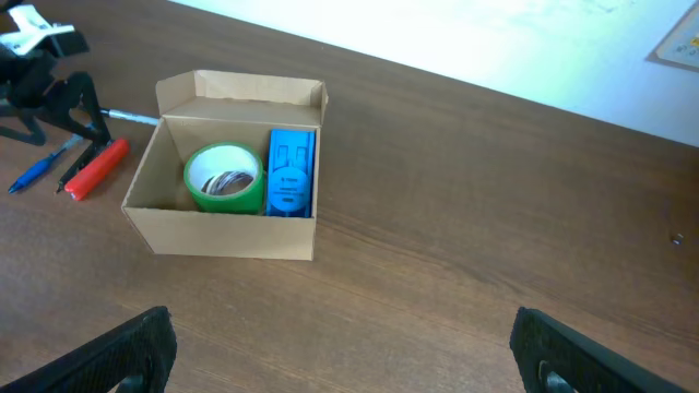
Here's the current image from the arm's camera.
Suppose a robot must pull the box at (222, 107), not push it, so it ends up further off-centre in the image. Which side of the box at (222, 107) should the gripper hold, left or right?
left

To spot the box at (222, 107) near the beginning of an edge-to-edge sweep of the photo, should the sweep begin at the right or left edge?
left

